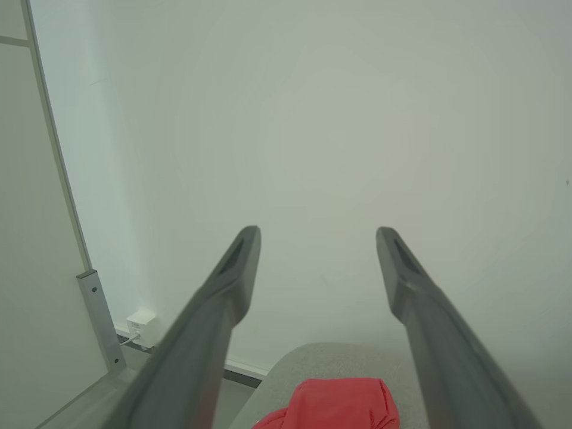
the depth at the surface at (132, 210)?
81.9cm.
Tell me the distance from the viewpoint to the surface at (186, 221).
73.7cm.
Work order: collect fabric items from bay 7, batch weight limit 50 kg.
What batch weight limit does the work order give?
50 kg
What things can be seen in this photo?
A red cloth-like item on a rounded grey surface, pale walls, a small white box with a cable, a pale panel with a metal edge, and two gripper fingers.
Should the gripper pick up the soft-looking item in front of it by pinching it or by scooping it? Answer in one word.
Pinching
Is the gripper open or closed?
It is open.
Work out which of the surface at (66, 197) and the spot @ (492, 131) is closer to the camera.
The spot @ (492, 131).
